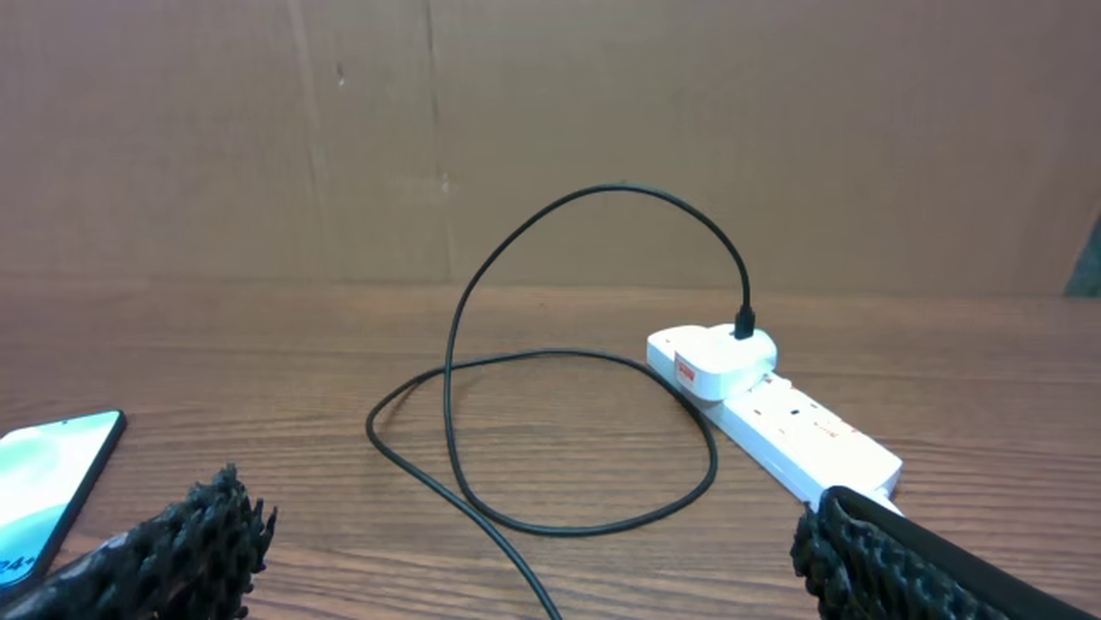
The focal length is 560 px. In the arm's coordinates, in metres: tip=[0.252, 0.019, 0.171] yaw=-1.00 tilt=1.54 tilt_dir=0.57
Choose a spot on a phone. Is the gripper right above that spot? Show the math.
Phone: at (55, 453)
Spot straight below the gripper: below the image
Gap right in the image ≈ -0.342 m
Gap up in the image ≈ 0.222 m
Image right, in the arm's axes = (cos(yaw), sin(yaw)) = (cos(-1.00), sin(-1.00)) = (0.540, -0.841)
Image up, in the arm's axes = (-sin(yaw), cos(yaw)) = (0.841, 0.540)
Move = gap right × image right + gap up × image up = -0.342 × (0.540, -0.841) + 0.222 × (0.841, 0.540) = (0.002, 0.408) m
Target = tip + move = (0.252, 0.019) + (0.002, 0.408) = (0.254, 0.427) m
Distance to move = √(0.002² + 0.408²) = 0.408 m
Lined up (within 0.02 m)? 0.408 ≥ 0.02, so no
